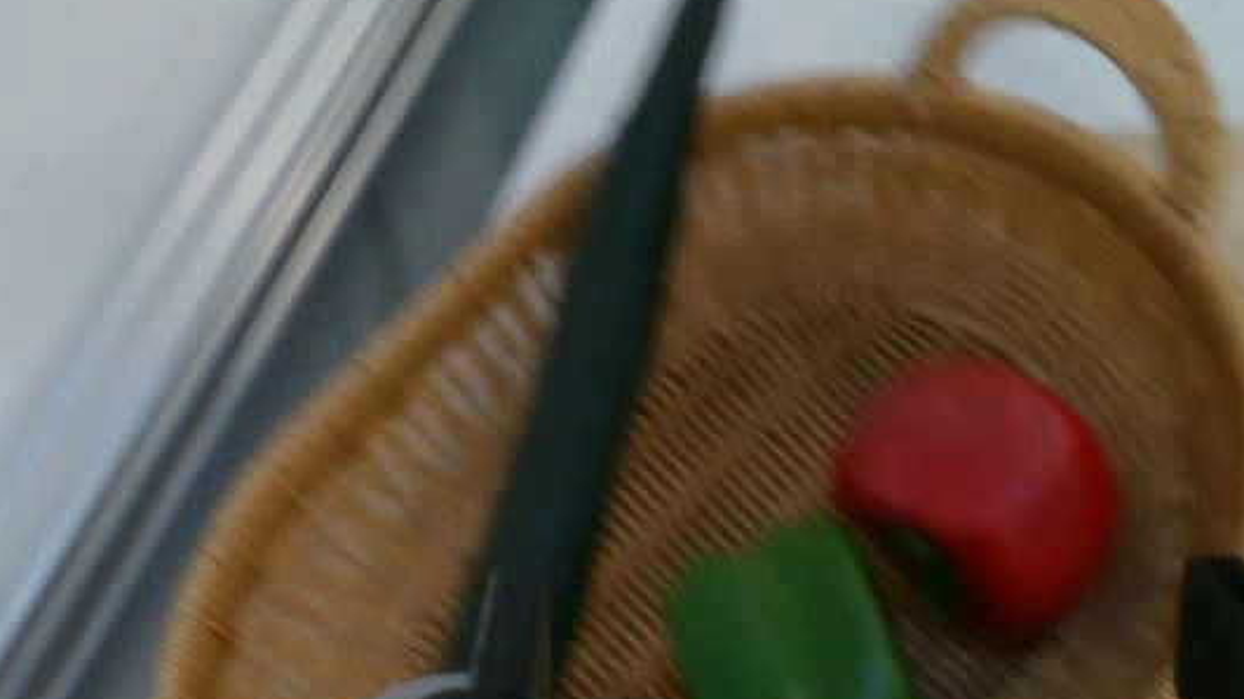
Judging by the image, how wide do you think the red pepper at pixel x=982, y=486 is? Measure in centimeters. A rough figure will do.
6 cm
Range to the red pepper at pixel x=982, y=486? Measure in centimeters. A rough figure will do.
42 cm
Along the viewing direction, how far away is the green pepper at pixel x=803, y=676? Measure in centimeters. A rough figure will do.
41 cm
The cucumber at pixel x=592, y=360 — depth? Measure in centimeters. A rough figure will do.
48 cm
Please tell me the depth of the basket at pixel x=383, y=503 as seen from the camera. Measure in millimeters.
510 mm
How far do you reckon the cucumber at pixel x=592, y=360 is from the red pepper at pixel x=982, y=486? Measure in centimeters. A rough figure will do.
13 cm
